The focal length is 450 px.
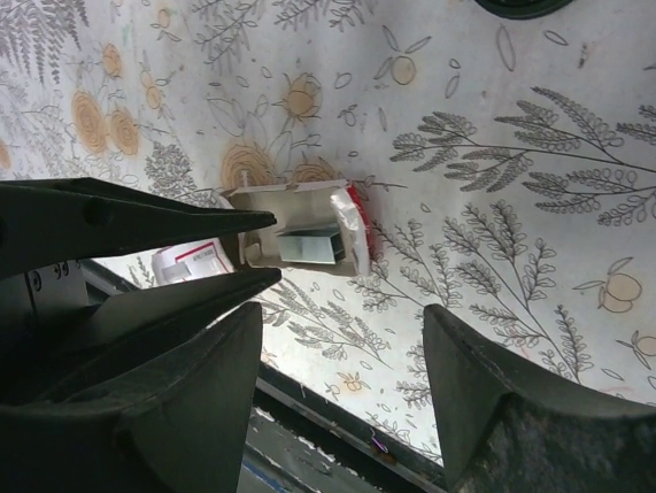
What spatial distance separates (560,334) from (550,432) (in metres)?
0.108

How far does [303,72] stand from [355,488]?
0.221 metres

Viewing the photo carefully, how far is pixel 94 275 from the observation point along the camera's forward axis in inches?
14.94

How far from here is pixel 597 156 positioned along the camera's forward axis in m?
0.126

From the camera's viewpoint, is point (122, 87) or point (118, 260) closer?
point (122, 87)

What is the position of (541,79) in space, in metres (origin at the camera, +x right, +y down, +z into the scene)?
(0.062, -0.048, 0.129)

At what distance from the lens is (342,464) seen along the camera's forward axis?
0.253 m

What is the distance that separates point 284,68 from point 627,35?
0.120 meters

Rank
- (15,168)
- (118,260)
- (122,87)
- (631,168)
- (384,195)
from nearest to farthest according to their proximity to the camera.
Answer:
(631,168), (384,195), (122,87), (118,260), (15,168)

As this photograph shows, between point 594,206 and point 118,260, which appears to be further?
point 118,260

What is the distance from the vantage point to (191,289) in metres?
0.177

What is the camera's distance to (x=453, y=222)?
161 millimetres

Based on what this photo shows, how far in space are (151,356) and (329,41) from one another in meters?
0.127

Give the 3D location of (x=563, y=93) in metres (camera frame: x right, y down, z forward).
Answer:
(0.068, -0.044, 0.126)

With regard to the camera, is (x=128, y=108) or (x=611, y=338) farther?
(x=128, y=108)

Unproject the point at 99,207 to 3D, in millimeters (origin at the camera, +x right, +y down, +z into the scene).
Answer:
(-65, -11, 130)

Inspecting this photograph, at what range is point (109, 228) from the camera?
0.132 m

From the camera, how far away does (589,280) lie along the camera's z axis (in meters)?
0.138

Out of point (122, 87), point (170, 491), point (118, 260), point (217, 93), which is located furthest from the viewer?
point (118, 260)

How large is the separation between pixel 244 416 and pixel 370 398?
11.1 centimetres

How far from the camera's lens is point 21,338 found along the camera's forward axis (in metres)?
0.130

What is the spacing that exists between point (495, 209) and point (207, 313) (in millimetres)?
108

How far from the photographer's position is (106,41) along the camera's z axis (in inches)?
10.03
